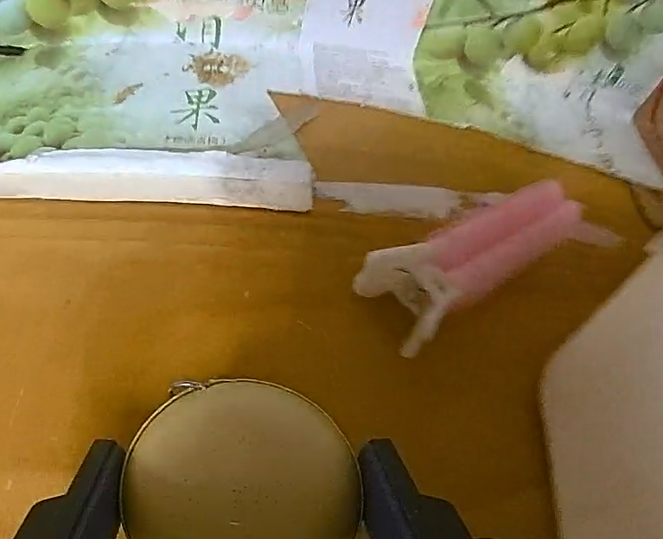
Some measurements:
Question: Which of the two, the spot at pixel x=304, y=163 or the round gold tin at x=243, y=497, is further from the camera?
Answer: The spot at pixel x=304, y=163.

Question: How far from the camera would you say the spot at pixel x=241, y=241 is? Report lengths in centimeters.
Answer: 18.3cm.

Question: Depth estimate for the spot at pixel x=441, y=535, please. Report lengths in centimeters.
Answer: 7.8cm.

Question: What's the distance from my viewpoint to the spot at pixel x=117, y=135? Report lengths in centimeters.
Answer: 19.4cm.

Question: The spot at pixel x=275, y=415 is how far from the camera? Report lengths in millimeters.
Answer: 109mm.

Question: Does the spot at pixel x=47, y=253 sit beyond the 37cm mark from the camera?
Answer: No.

